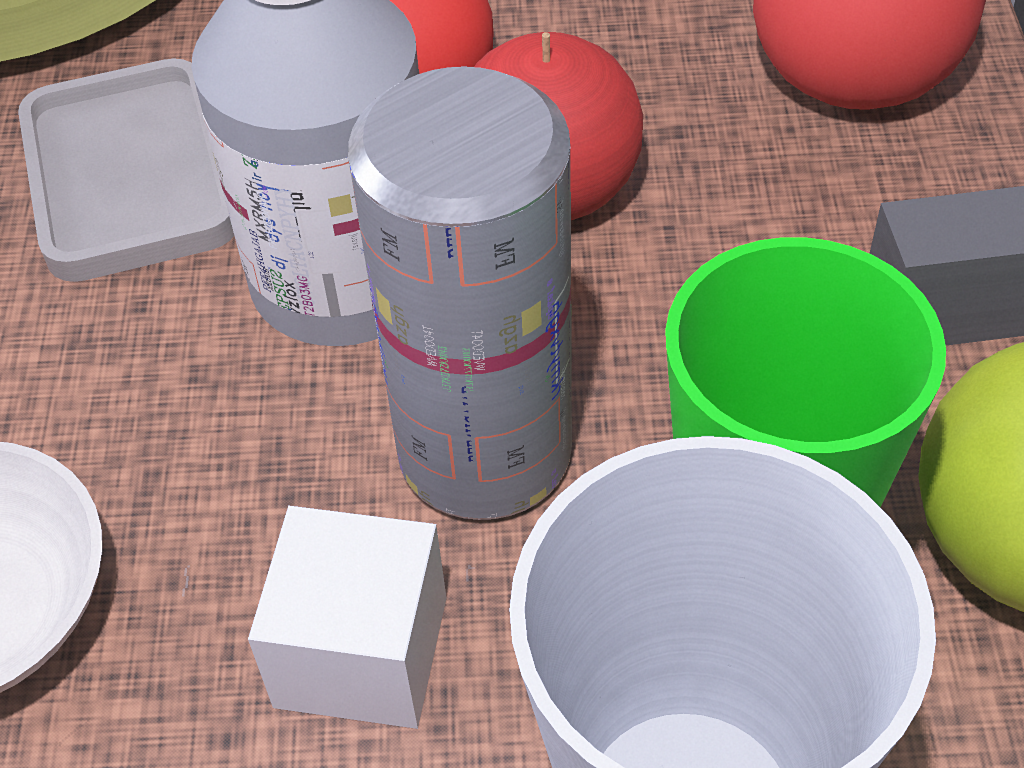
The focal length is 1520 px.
The distance of the cube seen at column 350, row 616 from the can seen at column 470, row 283 is about 0.09 m.
Looking through the camera, the cube seen at column 350, row 616 is about 0.39 m away.
Measured from the camera, the can seen at column 470, row 283 is 0.36 m away.
The range from the camera to the tray seen at column 122, row 171 is 0.54 m.
The surface at column 821, row 283 is at a depth of 0.38 m.
The surface at column 932, row 337 lies at roughly 0.35 m from the camera.
The surface at column 1010, row 370 is at a depth of 0.40 m.
The nearer to the camera, of the surface at column 408, row 562 and the surface at column 360, row 278, is the surface at column 408, row 562.
